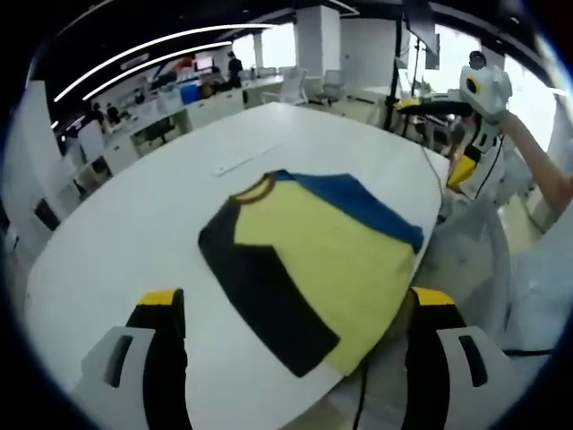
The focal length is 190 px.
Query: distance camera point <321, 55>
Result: 313.1cm
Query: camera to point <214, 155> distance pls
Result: 65.3cm
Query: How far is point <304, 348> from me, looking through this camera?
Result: 22.3cm
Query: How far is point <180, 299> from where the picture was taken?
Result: 9.1cm
